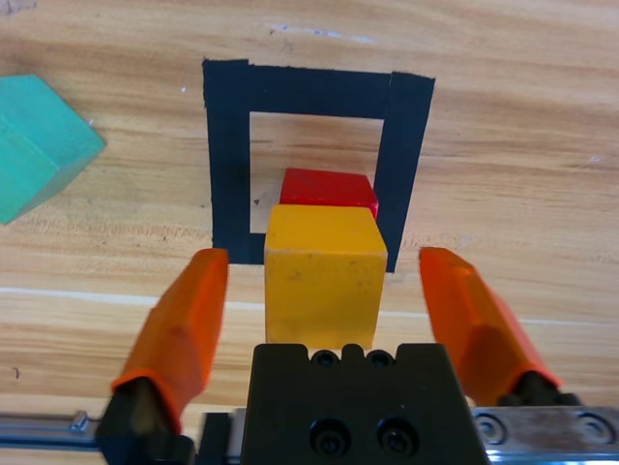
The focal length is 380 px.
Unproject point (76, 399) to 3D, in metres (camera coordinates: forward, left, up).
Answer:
(0.265, 0.164, -0.112)

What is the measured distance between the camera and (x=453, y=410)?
0.226ft

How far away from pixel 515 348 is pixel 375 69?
12.6 cm

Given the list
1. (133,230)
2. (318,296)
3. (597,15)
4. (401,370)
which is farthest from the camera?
(133,230)

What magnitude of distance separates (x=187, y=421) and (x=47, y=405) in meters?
0.10

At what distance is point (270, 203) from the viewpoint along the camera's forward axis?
19.5 centimetres

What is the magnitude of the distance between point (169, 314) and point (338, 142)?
114 millimetres

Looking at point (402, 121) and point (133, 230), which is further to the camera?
point (133, 230)

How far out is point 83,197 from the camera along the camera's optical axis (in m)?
0.19

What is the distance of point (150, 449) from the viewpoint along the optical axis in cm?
7.8

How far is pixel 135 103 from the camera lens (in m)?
0.17

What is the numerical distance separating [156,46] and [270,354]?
146 millimetres

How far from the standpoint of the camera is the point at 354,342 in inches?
5.17

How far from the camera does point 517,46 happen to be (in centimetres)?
16.1

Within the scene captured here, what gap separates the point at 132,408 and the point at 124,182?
139mm

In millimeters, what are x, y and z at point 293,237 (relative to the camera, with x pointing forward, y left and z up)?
(125, 5, 1)

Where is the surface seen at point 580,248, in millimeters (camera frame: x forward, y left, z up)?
(207, -150, -4)

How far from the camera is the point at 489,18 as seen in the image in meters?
0.16

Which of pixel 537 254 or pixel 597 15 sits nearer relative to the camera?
pixel 597 15

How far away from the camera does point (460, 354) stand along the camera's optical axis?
0.12 m

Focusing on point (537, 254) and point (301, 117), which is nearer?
point (301, 117)

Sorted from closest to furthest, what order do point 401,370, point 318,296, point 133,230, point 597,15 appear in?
point 401,370, point 318,296, point 597,15, point 133,230
